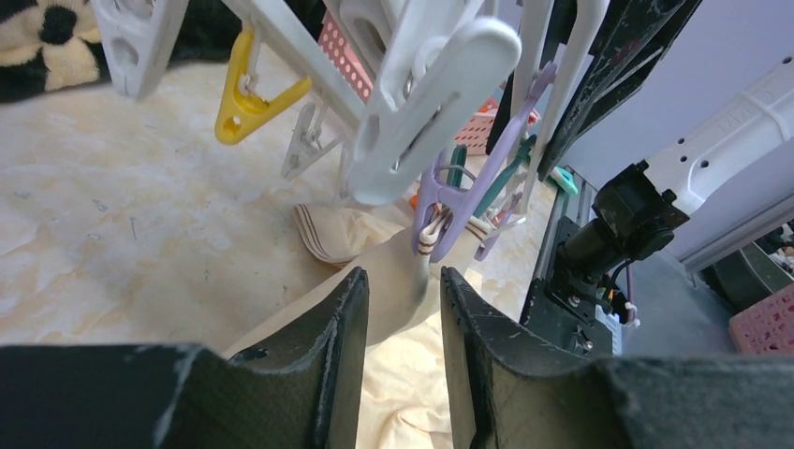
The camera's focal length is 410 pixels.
how far do I still have to push forward to be even with the purple clip at (462, 200)
Report lengths in millimeters.
Answer:
18 mm.
you're the gripper. is the white clip at (139, 23) less than 50 mm from your fingertips? Write 1 for yes and 0 for no.
Answer:
0
Hey, is the small clip at (246, 111) within 60 mm of your fingertips right now? Write 1 for yes and 0 for no.
Answer:
0
L/R offset to the purple clip at (462, 200) from the tips, in millimeters?
Answer:
21 mm to the right.
